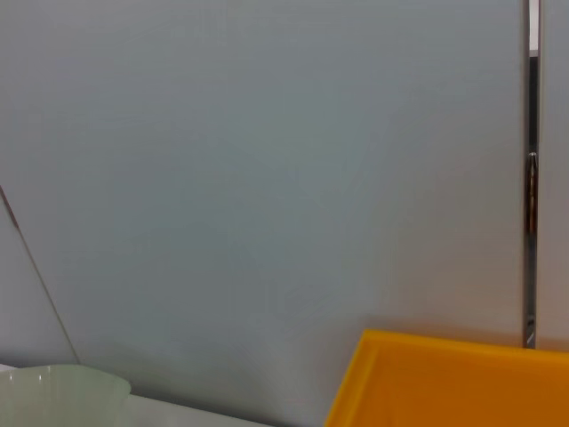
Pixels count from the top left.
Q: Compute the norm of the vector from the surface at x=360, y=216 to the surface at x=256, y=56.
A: 0.11 meters.
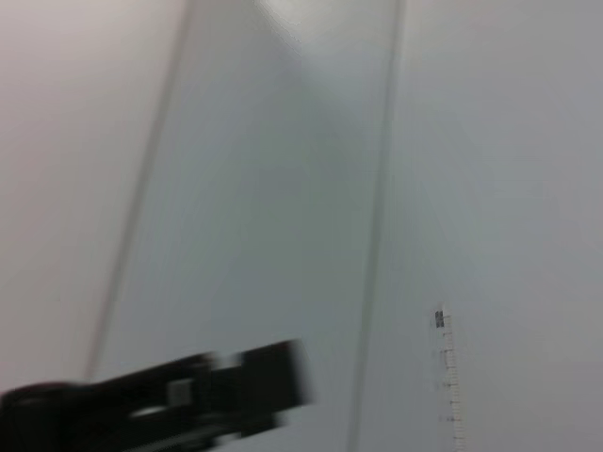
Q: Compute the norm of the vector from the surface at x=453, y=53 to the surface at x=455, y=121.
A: 0.09 meters.
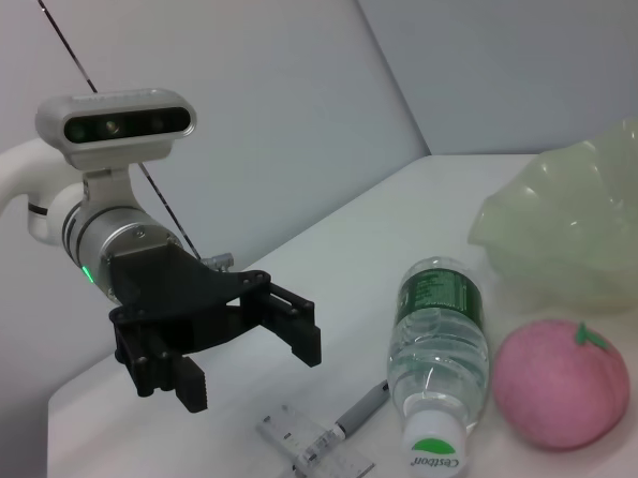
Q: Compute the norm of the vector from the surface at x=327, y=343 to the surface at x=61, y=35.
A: 0.49 meters.
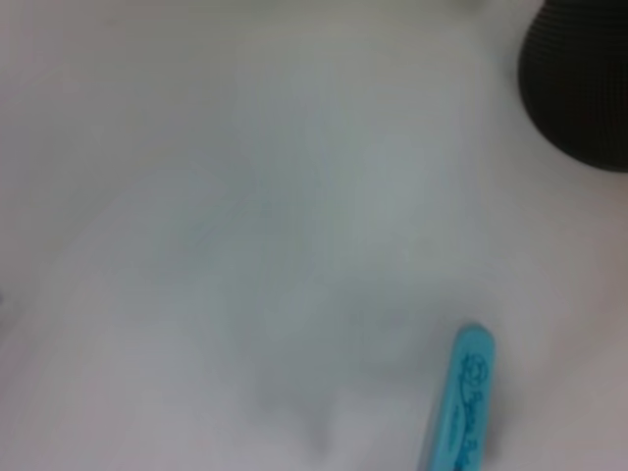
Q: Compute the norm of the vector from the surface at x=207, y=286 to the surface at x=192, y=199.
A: 0.03 meters.
